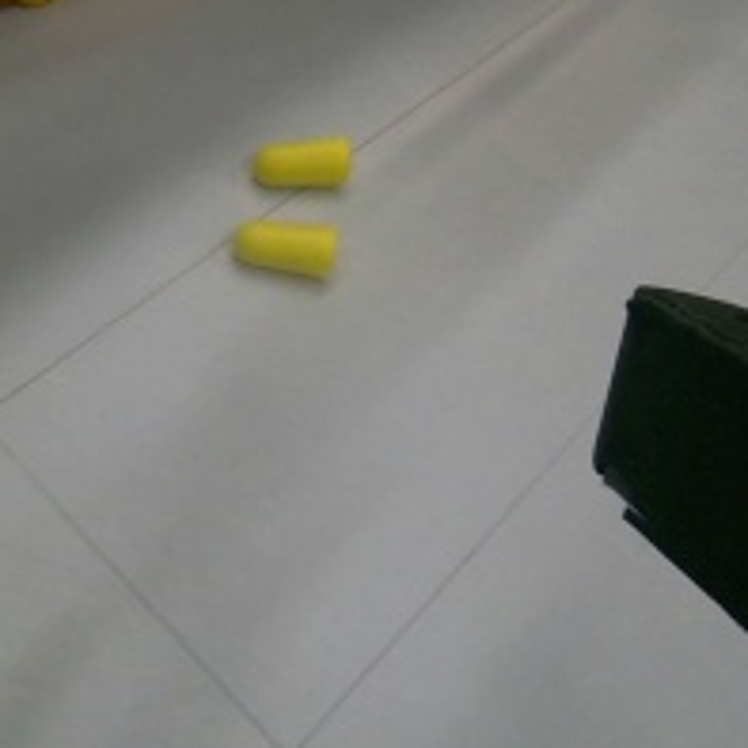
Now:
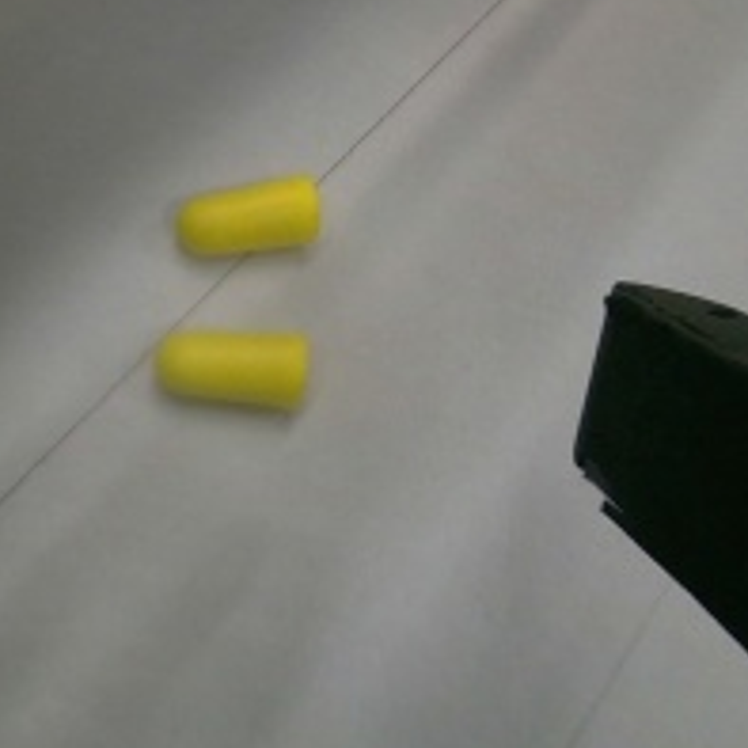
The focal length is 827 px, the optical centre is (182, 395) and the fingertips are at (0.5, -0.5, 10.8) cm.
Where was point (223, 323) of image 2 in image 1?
[281, 220]
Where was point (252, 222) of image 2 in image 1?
[306, 162]
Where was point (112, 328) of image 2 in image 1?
[202, 221]
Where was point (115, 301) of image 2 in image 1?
[206, 209]
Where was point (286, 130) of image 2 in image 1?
[332, 119]
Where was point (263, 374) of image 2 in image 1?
[307, 247]
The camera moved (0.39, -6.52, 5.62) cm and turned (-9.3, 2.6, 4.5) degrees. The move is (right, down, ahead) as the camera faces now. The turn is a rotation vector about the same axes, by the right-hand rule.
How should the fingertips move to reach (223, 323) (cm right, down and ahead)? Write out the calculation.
Match in image 1: (281, 220)
Lens distortion: small
Without the rotation = (281, 220) rotated by (9.3, -2.6, -4.5) degrees = (227, 68)
Parallax in y = 68 − 323 = -255 px
Pixels from centre = 68 − 395 = -327 px
Depth = (focal length × move down − pixels from centre × move ahead) ÷ parallax = (827 × (-6.52) − (-327) × 5.62) ÷ (-255) = (-5392.04 − (-1837.74)) ÷ (-255) = -3554.3 ÷ (-255) = 13.9 cm
Right of the camera = (x − centre x) × depth ÷ focal length = (223 − 182) × 13.9 ÷ 827 = 0.7 cm
Down from the camera = (y − centre y) × depth ÷ focal length = (323 − 395) × 13.9 ÷ 827 = -1.2 cm
From the fingertips = (right, down, depth) − fingertips = (0.7, -1.2, 13.9) − (0.5, -0.5, 10.8) = (0.2, -0.7, 3.1) cm
Would closing now pinch that exact spot? no
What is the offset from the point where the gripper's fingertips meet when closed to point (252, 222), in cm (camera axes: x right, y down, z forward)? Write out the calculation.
Match in image 1: (306, 162)
Lens distortion: small
Without the rotation = (306, 162) rotated by (9.3, -2.6, -4.5) degrees = (249, 2)
Parallax in y = 2 − 222 = -220 px
Pixels from centre = 2 − 395 = -393 px
Depth = (focal length × move down − pixels from centre × move ahead) ÷ parallax = (827 × (-6.52) − (-393) × 5.62) ÷ (-220) = (-5392.04 − (-2208.66)) ÷ (-220) = -3183.38 ÷ (-220) = 14.5 cm
Right of the camera = (x − centre x) × depth ÷ focal length = (252 − 182) × 14.5 ÷ 827 = 1.2 cm
Down from the camera = (y − centre y) × depth ÷ focal length = (222 − 395) × 14.5 ÷ 827 = -3.0 cm
From the fingertips = (right, down, depth) − fingertips = (1.2, -3.0, 14.5) − (0.5, -0.5, 10.8) = (0.7, -2.5, 3.7) cm
Would closing now pinch that exact spot? no
